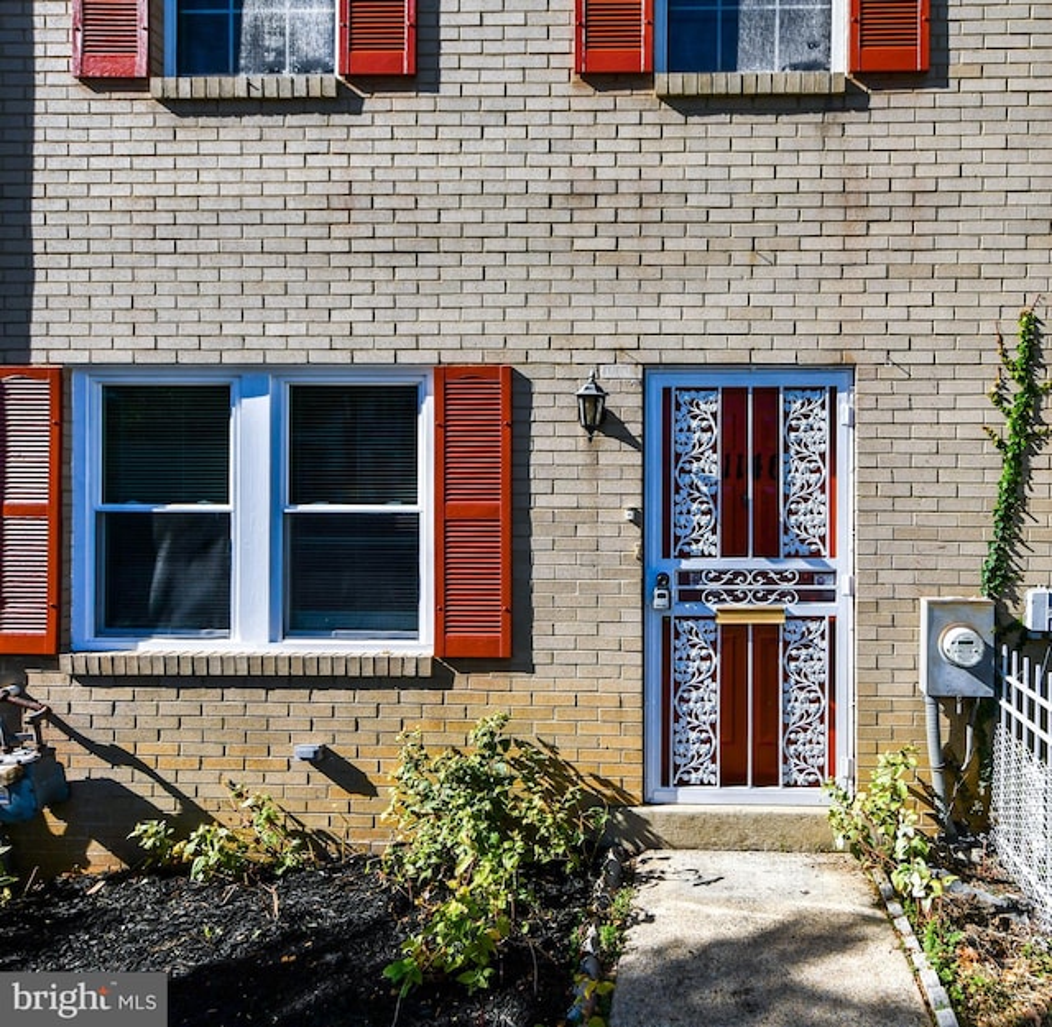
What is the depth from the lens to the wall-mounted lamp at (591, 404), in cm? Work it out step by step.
Edge pixels: (589, 373), (596, 433)
Physical span across the line of sight ≈ 32.3 cm
Apparent span = sqrt((596 - 589)^2 + (433 - 373)^2) = 60 px
Focal length ≈ 930 px
Distance = focal length * physical span / apparent span = 930 * 32.3 / 60 = 500.6 cm
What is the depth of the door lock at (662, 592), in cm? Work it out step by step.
Edge pixels: (662, 572), (661, 611)
Physical span across the line of sight ≈ 21.1 cm
Apparent span = sqrt((662 - 661)^2 + (611 - 572)^2) = 39 px
Distance = focal length * physical span / apparent span = 930 * 21.1 / 39 = 503.2 cm
